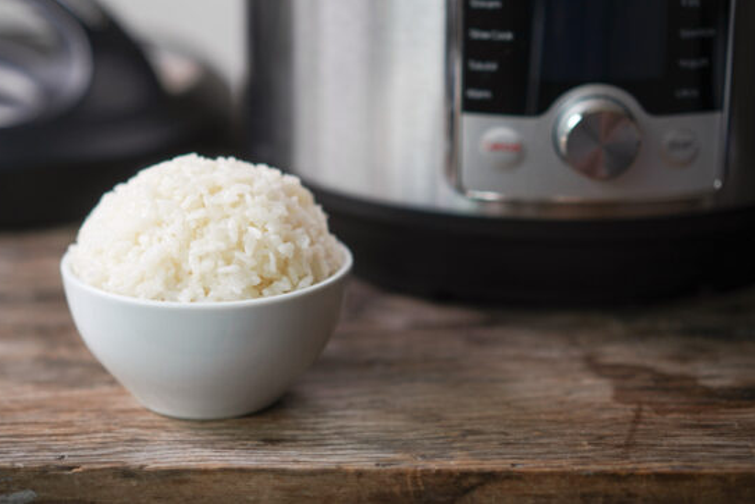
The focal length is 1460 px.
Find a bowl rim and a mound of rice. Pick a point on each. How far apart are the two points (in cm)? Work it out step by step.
Bowl rim: at (202, 305), depth ≈ 48.7 cm
Mound of rice: at (205, 233), depth ≈ 49.6 cm
Offset in the image plane ≈ 2.4 cm
Depth offset = 49.6 - 48.7 = 0.9 cm
Total distance = √(offset in the image plane² + depth offset²) = √(2.4² + 0.9²) = 2.6 cm
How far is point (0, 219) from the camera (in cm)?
75.0
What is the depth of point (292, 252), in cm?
49.9
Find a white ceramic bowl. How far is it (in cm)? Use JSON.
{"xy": [207, 345], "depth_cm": 49.5}
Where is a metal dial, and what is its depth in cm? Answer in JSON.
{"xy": [598, 138], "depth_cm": 58.0}
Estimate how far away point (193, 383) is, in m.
0.506
